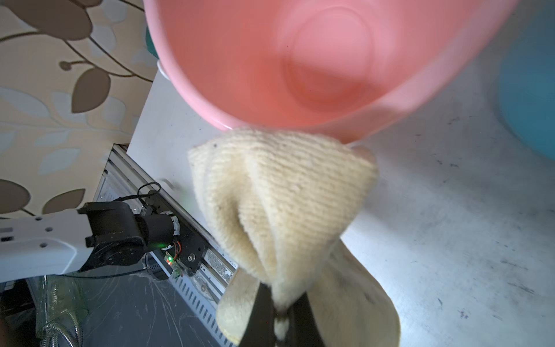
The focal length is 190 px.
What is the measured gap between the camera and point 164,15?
13.2 centimetres

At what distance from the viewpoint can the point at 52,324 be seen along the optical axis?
508mm

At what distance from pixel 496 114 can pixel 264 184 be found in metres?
0.300

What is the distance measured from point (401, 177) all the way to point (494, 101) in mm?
123

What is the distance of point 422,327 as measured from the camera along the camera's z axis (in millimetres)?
226

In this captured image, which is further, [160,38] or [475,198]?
[475,198]

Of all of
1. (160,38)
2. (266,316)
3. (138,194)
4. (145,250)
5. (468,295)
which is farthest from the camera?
(138,194)

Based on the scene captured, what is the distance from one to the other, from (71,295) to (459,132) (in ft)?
2.927

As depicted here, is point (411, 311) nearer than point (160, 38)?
No

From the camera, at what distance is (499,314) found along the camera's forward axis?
20.2 centimetres

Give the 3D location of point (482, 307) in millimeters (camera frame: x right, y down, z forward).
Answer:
(217, 137, 207)

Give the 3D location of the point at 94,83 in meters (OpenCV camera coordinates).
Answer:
(-0.424, -0.187, 0.443)

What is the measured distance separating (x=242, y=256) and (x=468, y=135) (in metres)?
0.288

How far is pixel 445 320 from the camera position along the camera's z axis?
21.8 centimetres

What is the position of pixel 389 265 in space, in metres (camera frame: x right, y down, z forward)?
(0.137, 0.111, 0.244)

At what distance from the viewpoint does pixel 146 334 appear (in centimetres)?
39.5

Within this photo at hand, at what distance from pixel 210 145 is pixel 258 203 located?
2.5 centimetres

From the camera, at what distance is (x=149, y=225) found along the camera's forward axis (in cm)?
33.5

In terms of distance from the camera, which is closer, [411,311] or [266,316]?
[266,316]

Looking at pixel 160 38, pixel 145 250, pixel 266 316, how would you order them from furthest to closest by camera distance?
1. pixel 145 250
2. pixel 160 38
3. pixel 266 316

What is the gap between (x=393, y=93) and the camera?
0.085 metres

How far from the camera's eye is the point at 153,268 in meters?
0.403

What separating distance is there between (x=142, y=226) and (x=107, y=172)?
30.7cm
